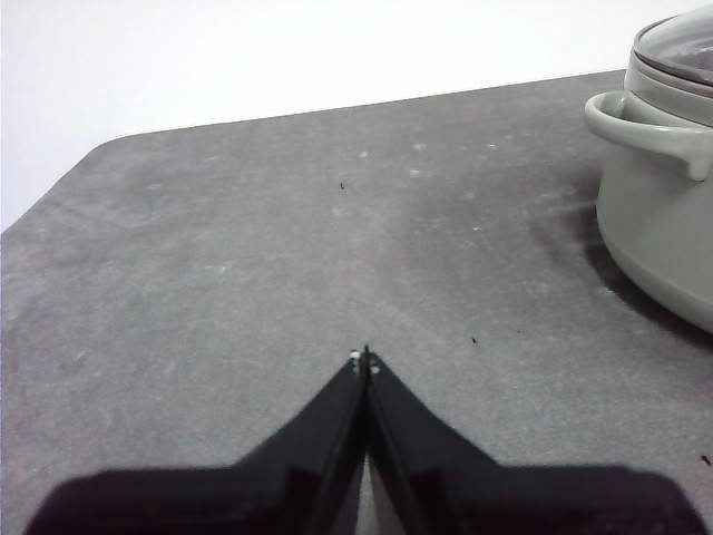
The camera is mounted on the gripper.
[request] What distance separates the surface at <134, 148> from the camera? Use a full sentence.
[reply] The depth of the surface at <134, 148> is 70.6 cm.
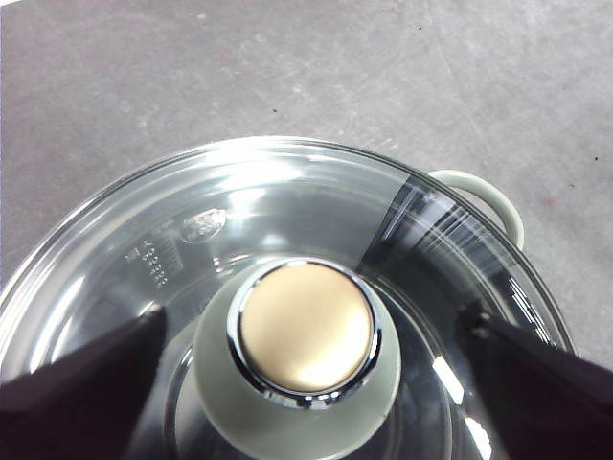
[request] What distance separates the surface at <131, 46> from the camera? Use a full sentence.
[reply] The depth of the surface at <131, 46> is 45.9 cm.
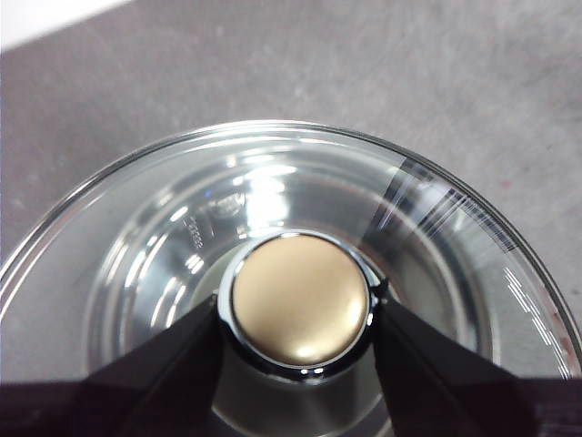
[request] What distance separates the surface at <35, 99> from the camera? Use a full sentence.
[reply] The depth of the surface at <35, 99> is 49.9 cm.
